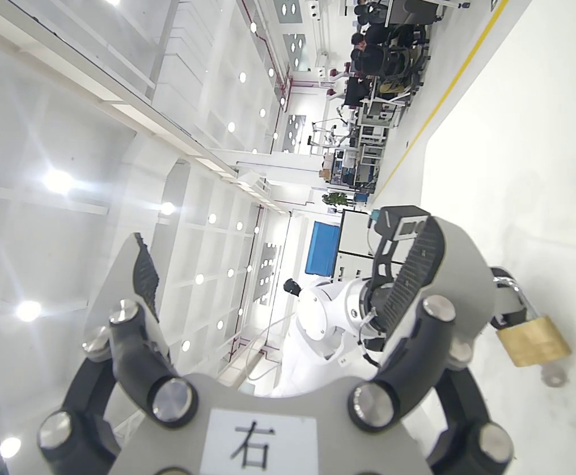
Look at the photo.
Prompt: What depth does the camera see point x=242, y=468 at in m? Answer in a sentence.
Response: Looking through the camera, point x=242, y=468 is about 0.05 metres away.

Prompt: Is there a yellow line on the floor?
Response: Yes, there is.

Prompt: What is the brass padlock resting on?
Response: The brass padlock is on a white surface.

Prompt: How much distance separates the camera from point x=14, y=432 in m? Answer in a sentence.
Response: Point x=14, y=432 sits 2.56 metres from the camera.

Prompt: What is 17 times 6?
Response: 17 times 6 is 102.

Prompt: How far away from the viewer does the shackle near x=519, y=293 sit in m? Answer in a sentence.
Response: As far as I can tell, the shackle near x=519, y=293 is 0.25 metres from the camera.

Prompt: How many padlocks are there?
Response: There is one padlock.

